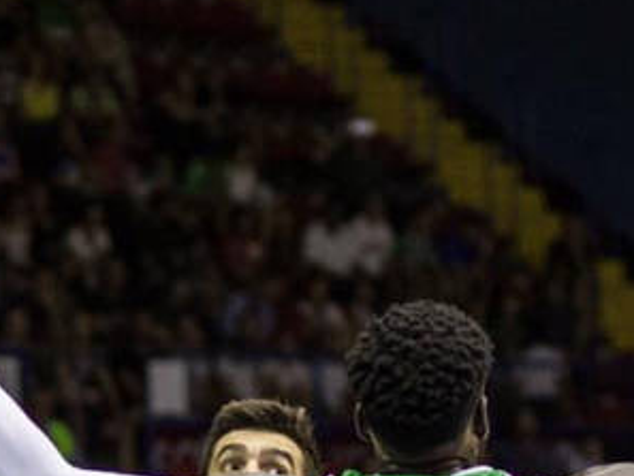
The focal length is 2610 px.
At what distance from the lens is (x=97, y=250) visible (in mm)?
18395

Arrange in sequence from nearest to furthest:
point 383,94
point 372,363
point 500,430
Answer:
point 372,363 → point 500,430 → point 383,94

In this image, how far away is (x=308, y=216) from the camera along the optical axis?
20.6 metres

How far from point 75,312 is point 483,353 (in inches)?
527

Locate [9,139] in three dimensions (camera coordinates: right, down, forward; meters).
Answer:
(-2.24, -0.72, 19.02)

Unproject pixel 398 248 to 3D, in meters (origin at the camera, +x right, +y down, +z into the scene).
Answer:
(0.65, 0.09, 20.85)

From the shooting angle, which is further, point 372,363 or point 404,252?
point 404,252

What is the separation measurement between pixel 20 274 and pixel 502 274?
194 inches

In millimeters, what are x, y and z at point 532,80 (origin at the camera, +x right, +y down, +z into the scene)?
(1991, -1458, 24243)

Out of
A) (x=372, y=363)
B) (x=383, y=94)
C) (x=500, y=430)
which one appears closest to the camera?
(x=372, y=363)

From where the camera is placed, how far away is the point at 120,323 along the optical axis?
1780cm

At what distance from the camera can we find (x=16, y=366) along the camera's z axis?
1622cm

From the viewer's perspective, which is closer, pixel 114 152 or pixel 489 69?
pixel 114 152

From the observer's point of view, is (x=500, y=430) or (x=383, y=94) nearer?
(x=500, y=430)

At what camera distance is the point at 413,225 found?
21.2m

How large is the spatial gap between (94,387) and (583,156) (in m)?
8.28

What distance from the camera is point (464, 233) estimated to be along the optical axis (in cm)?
2171

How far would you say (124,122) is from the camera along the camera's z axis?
793 inches

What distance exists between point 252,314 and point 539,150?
19.1 feet

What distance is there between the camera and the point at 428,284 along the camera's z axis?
805 inches

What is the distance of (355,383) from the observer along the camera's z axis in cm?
445

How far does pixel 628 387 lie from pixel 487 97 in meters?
4.50

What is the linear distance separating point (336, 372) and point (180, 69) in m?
3.92
